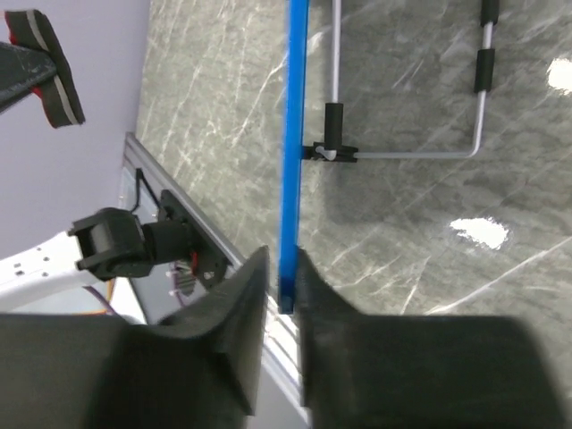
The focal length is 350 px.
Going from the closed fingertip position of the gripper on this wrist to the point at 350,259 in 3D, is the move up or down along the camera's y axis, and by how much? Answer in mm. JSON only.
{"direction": "down", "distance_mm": 25}

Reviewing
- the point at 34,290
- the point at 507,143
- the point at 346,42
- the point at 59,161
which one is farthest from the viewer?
the point at 59,161

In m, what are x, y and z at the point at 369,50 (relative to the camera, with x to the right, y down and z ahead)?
(0.063, -0.134, 0.289)

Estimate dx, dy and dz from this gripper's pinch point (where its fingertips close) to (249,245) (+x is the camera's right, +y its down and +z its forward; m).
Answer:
(-0.048, 0.022, 0.287)

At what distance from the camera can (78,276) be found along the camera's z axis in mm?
416

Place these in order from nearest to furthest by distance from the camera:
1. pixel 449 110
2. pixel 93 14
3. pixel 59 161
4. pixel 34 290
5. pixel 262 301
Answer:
pixel 262 301
pixel 449 110
pixel 34 290
pixel 93 14
pixel 59 161

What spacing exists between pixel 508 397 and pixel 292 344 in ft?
1.28

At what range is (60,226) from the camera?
27.97 inches

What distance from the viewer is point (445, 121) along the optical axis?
25.1 cm

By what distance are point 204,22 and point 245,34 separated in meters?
0.10

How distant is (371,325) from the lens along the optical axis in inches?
1.33

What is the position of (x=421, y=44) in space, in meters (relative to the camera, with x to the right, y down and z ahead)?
(0.095, -0.124, 0.257)

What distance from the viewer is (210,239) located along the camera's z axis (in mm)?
495

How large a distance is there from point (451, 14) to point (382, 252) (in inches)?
7.23

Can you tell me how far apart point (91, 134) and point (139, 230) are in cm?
30.8

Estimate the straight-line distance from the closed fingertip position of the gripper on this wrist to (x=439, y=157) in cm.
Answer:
16.1

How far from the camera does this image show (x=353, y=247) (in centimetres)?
32.1

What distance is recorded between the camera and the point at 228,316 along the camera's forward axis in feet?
0.25

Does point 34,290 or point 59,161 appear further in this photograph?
point 59,161

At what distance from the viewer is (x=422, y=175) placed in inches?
10.51

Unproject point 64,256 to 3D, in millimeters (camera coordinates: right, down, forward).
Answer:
(-271, 52, 412)

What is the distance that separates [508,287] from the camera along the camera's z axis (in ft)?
0.76

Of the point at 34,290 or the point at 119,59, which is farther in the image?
the point at 119,59

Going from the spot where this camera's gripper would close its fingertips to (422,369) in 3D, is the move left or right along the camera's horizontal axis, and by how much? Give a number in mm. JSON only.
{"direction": "right", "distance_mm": 17}

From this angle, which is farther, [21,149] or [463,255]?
[21,149]

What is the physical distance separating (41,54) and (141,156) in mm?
451
